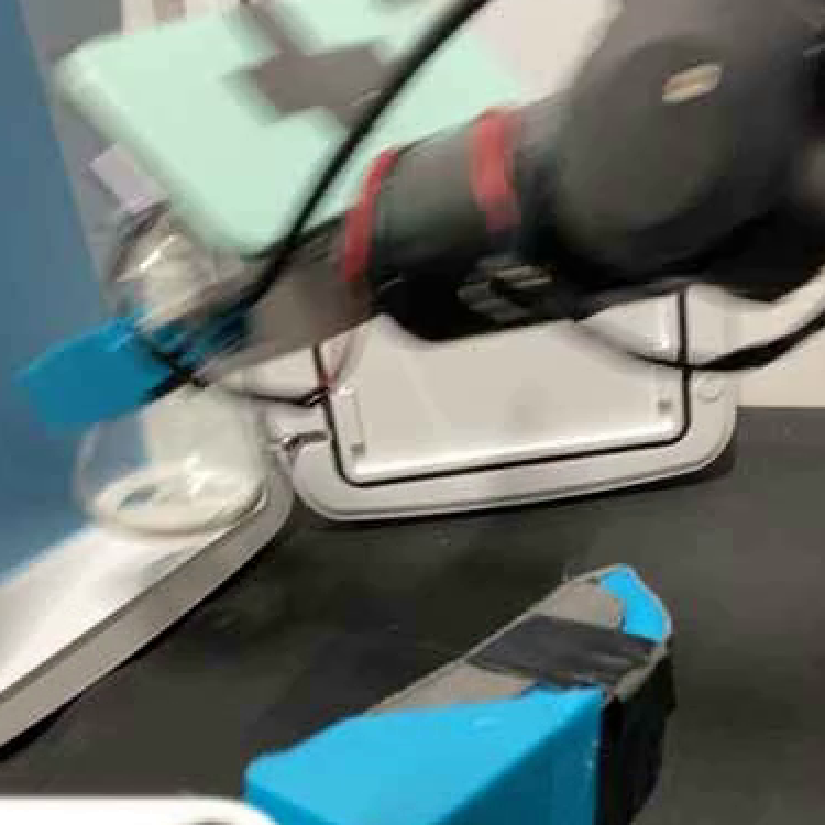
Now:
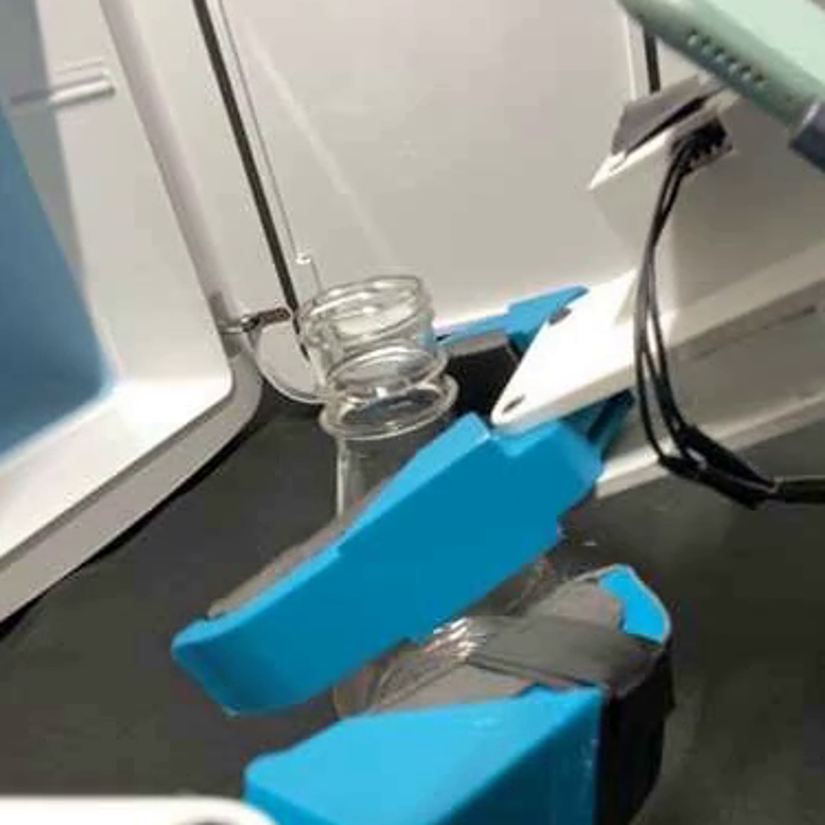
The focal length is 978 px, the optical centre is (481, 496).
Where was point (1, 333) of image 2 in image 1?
[54, 428]
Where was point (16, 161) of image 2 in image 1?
[92, 280]
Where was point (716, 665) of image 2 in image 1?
out of view
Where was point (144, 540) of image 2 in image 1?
[176, 645]
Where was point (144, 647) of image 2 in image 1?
[175, 759]
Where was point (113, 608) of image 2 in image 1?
[146, 714]
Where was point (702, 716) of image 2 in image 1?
out of view
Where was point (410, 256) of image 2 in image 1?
[444, 392]
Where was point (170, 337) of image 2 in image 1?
[215, 448]
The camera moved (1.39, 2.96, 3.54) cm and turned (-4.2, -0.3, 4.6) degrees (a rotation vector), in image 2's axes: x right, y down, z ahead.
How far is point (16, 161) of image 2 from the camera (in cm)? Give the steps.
In image 1: (92, 280)
Lens distortion: too large to triangulate
Depth by eye ≈ 52.7 cm
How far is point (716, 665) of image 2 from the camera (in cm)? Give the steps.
In image 1: out of view, so can't triangulate
Depth by eye ≈ 30.6 cm
